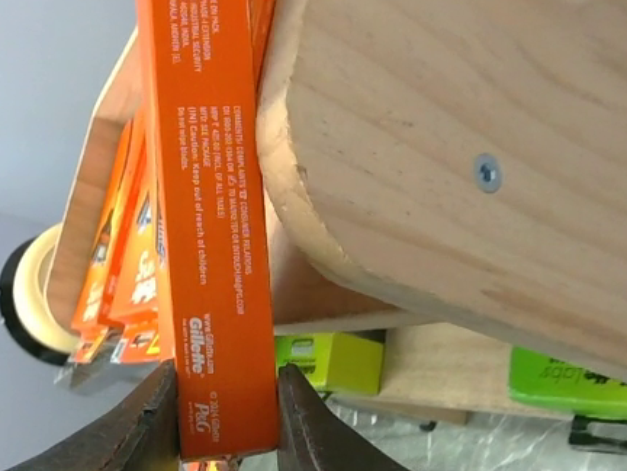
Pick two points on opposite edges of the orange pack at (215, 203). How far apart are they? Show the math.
Actual span: about 2.3 cm
Opposite edges: (163, 207), (262, 200)
Span in pixels = sqrt((262 - 163)^2 + (207 - 200)^2) = 99 px
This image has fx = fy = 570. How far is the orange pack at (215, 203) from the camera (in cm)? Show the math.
Depth = focal length * actual span / span in pixels = 570 * 2.3 / 99 = 13.2 cm
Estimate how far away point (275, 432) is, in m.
0.137
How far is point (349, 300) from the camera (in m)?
0.169
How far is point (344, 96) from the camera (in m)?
0.124
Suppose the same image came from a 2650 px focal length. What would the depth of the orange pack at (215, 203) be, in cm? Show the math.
Depth = focal length * actual span / span in pixels = 2650 * 2.3 / 99 = 61.6 cm
